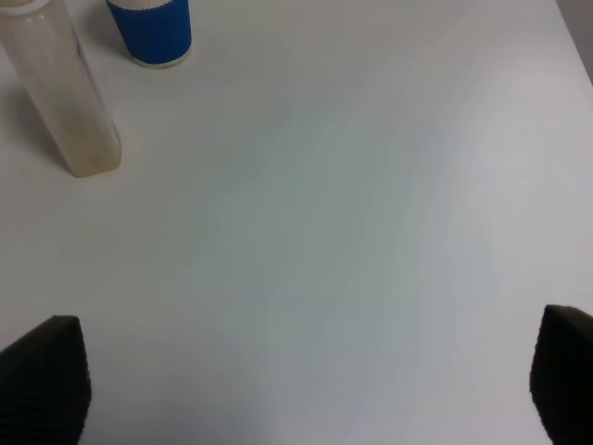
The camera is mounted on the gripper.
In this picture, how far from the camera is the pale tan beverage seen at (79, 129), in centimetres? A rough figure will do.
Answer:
Roughly 38 centimetres from the viewpoint.
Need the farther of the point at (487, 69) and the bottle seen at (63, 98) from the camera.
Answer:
It would be the point at (487, 69).
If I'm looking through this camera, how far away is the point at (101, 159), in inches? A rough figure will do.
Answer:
It's 16 inches away.
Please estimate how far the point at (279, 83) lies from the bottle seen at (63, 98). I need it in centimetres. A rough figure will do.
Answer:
Around 20 centimetres.
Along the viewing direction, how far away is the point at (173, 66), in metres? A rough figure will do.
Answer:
The camera is 0.51 metres from the point at (173, 66).
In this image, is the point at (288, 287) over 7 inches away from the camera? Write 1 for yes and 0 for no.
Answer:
1
